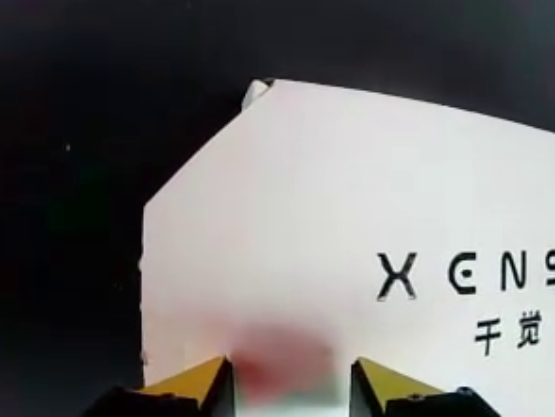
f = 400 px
sensor-to-point <168, 251> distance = 10.7 cm
sensor-to-point <16, 282> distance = 14.4 cm
camera range to point <272, 265> = 11.1 cm
point <82, 123> z-depth = 14.5 cm
